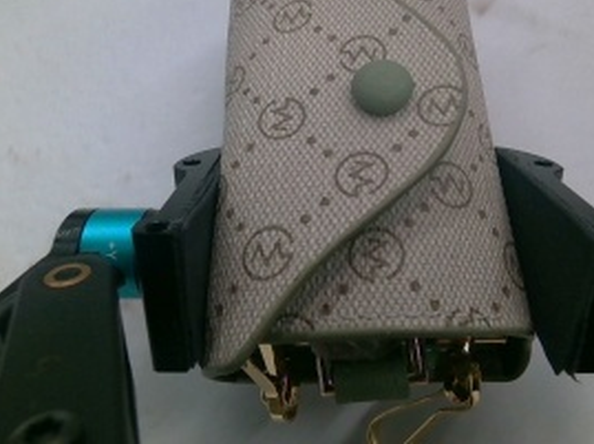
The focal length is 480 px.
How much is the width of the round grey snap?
0.010 m
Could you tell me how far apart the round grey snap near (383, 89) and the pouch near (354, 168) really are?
0.014 m
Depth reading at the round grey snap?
0.078 m
